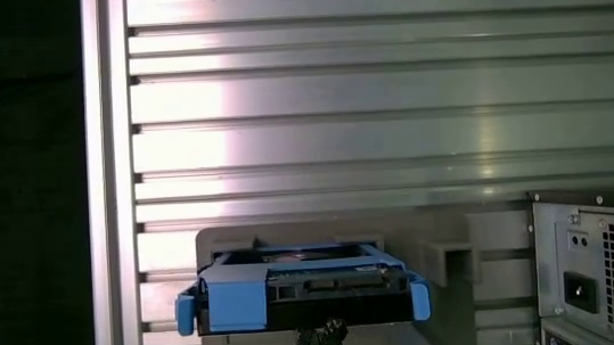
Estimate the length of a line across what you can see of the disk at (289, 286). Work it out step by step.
Real size ≈ 11.5 cm
Opposite edges: (178, 295), (421, 276)
Apparent size = sqrt((421 - 178)^2 + (295 - 276)^2) = 244 px
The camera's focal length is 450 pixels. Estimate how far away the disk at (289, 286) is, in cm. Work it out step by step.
Distance = focal length * real size / apparent size = 450 * 11.5 / 244 = 21.2 cm
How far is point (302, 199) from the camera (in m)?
0.364
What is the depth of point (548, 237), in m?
0.353
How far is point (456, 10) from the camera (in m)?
0.370
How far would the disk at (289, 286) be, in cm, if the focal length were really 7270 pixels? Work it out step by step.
Distance = focal length * real size / apparent size = 7270 * 11.5 / 244 = 342.6 cm
